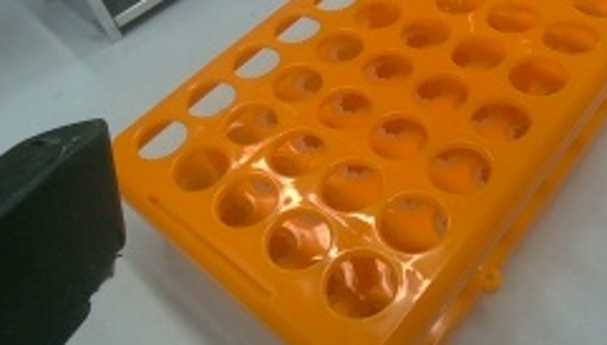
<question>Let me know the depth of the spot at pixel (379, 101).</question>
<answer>17.8 cm</answer>
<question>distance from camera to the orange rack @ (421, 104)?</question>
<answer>17.9 cm</answer>
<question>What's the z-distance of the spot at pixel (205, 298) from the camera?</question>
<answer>20.5 cm</answer>
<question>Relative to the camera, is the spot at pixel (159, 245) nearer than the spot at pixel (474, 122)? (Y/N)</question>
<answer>N</answer>
